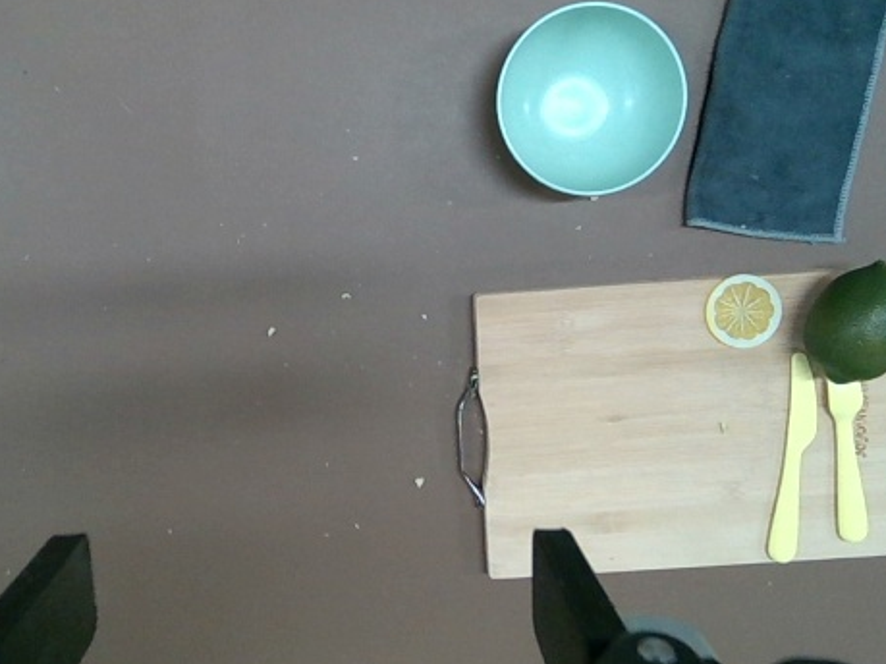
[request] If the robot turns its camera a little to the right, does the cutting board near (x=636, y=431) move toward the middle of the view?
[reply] Yes
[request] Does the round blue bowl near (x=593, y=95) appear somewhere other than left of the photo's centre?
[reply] Yes
